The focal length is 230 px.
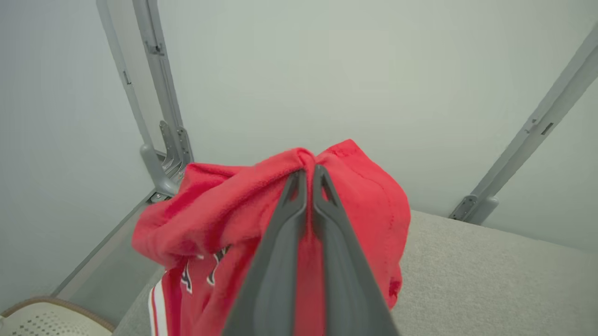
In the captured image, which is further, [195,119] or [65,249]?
[195,119]

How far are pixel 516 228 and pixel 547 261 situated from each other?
1.441ft

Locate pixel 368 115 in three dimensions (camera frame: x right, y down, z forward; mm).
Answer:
(189, -123, 619)

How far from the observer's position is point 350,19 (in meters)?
0.498

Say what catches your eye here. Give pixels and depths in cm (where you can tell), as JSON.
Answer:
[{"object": "pale wall", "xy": [326, 70], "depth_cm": 57.5}, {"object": "red shirt", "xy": [364, 200]}]

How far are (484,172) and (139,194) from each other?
103.5 centimetres

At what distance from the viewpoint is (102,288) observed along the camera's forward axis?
549 mm

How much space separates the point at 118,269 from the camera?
23.33 inches

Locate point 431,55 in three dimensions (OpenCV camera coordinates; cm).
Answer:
(29.5, -23.5, 50.1)

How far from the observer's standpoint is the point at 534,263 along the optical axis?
367 mm

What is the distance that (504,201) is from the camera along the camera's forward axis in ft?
2.228

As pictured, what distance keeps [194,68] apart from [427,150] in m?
0.707

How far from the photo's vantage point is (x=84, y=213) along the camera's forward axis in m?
0.537

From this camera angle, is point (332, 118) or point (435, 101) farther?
point (332, 118)

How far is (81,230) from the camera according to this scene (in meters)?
0.538

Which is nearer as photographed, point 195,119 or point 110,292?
point 110,292

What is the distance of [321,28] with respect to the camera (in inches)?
20.55

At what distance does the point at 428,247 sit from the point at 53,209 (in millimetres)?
747
